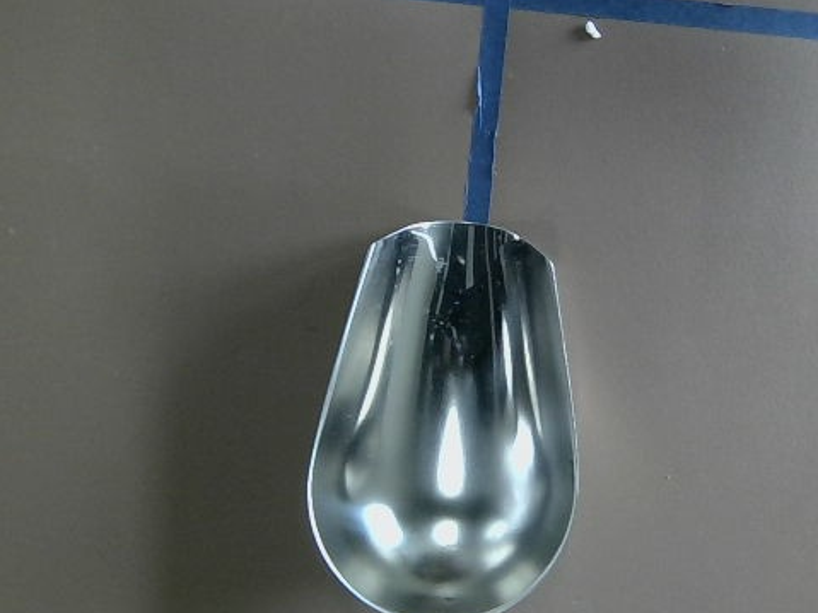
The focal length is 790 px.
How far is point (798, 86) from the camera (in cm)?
31.4
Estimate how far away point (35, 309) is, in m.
0.319
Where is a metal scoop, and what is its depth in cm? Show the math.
Position in the image: (443, 478)
Edge pixels: (312, 453), (572, 505)
Size in pixels = sqrt((572 - 312)**2 + (505 - 453)**2) = 265 px
True size ~ 9.8 cm
Distance = focal length * true size / size in pixels = 790 * 9.8 / 265 = 29.2 cm
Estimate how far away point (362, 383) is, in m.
0.296
